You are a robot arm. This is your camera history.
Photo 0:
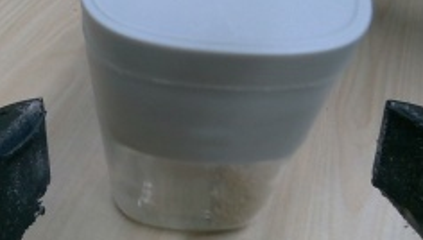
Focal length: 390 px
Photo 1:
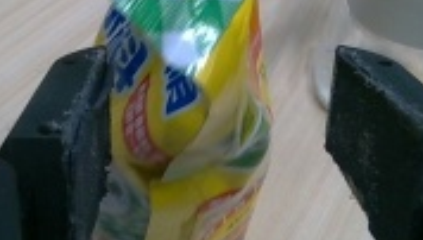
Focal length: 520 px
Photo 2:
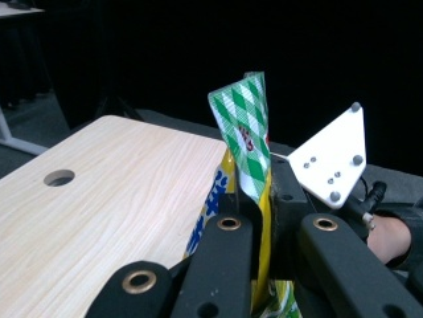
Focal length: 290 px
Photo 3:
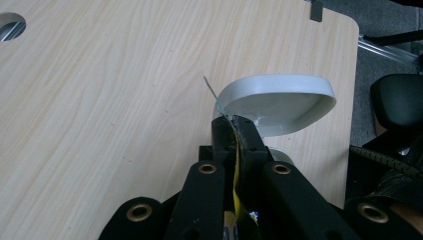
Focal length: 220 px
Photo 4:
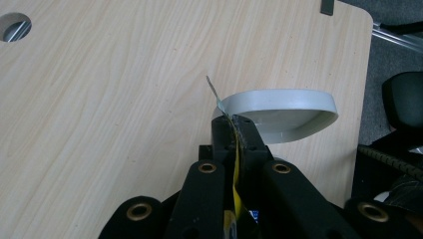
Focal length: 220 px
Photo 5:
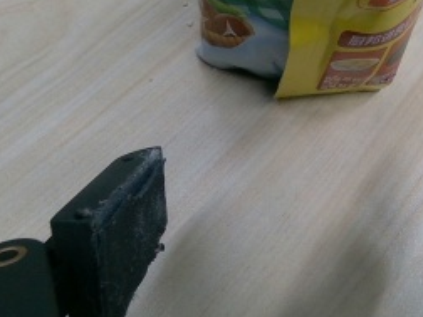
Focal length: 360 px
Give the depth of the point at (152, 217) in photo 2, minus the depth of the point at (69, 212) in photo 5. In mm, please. 394 millimeters.
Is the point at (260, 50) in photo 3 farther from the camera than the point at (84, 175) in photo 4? Yes.
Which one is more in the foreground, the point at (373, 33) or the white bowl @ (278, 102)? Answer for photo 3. The white bowl @ (278, 102).
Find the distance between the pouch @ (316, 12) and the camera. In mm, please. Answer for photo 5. 104 millimeters.
